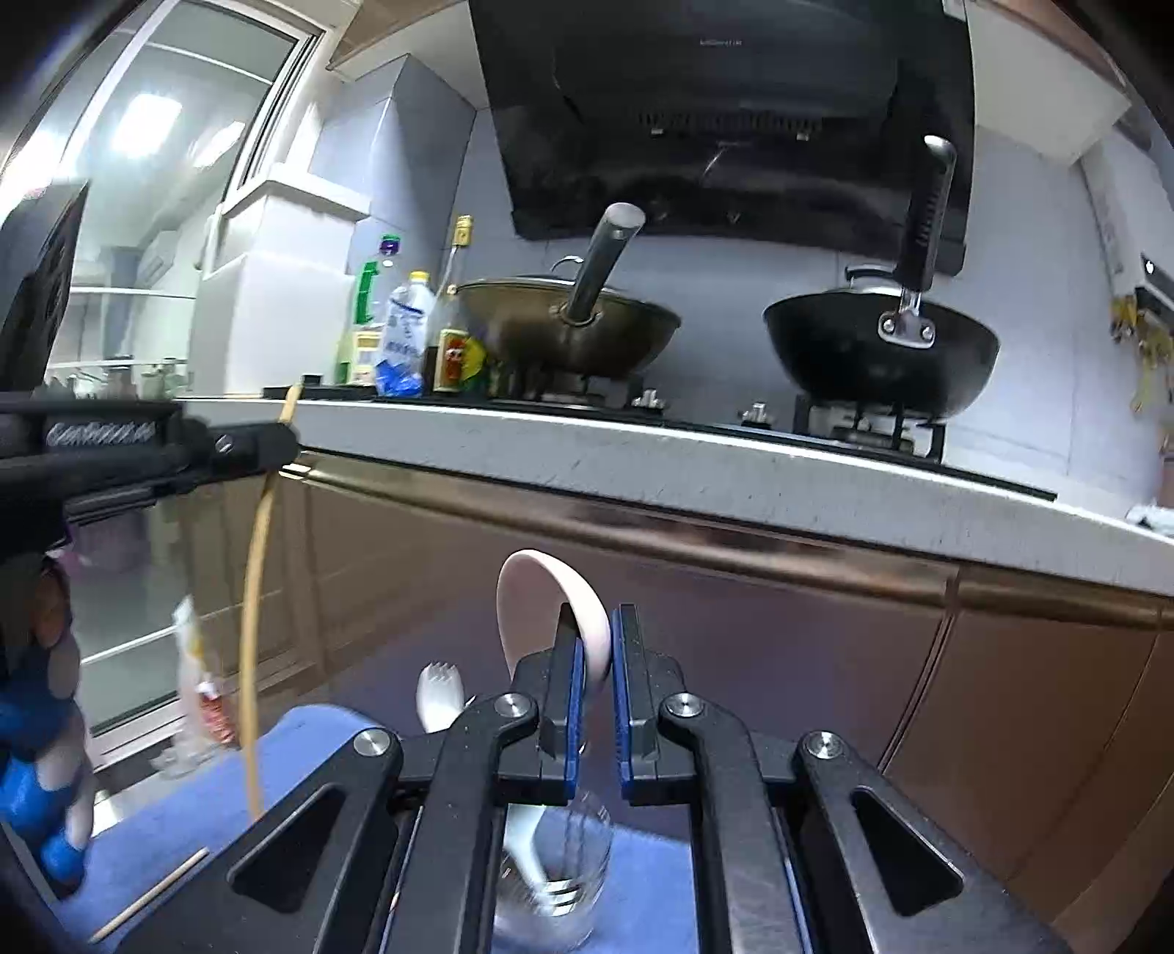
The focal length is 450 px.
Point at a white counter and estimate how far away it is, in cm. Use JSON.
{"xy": [661, 456], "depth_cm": 26.1}
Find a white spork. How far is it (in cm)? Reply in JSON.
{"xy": [437, 698], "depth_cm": 25.1}
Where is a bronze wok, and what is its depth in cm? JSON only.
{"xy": [566, 331], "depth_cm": 51.2}
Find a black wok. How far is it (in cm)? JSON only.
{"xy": [881, 353], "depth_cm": 36.9}
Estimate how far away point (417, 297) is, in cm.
66.8
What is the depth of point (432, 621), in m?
0.36
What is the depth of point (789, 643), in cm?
26.0
